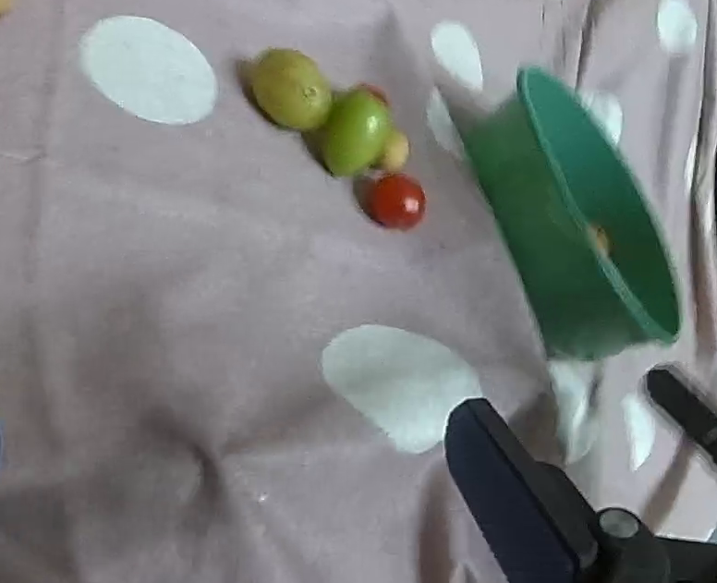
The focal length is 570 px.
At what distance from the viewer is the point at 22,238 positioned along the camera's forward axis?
16.0 cm

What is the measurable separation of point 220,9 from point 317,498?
0.859ft

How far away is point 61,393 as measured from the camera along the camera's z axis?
135 mm

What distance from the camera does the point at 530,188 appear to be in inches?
11.33

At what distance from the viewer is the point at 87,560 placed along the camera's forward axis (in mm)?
119

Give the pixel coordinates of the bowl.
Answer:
[579,216]

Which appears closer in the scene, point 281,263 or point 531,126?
point 281,263

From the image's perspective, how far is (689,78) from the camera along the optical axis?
22.90 inches

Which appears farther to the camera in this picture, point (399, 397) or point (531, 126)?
point (531, 126)

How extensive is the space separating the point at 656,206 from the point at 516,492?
61.4 cm

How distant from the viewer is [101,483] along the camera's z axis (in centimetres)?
12.4

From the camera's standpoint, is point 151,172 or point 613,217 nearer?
point 151,172

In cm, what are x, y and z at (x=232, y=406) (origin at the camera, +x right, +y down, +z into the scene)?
(-3.7, 3.5, 16.6)

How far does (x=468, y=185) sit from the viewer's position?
308 millimetres

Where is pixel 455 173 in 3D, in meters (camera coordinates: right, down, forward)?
(0.056, -0.065, 0.311)

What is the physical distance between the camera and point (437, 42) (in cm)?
46.6

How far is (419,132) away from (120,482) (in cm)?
25.6

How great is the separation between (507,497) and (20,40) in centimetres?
24.1
